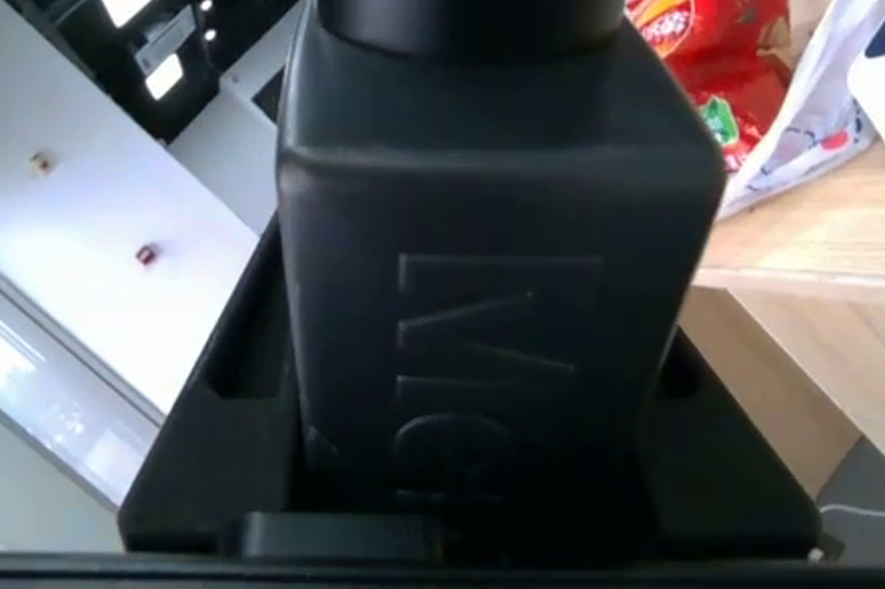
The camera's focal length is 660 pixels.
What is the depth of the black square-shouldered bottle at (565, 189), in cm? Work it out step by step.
Physical span ≈ 3.5 cm
Opposite edges: (279, 189), (721, 189)
Span in pixels = 721 − 279 = 442 px
Depth = focal length × physical span / span in pixels = 660 × 3.5 / 442 = 5.2 cm
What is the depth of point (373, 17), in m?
0.06
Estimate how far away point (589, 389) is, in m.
0.06
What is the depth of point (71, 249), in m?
3.23
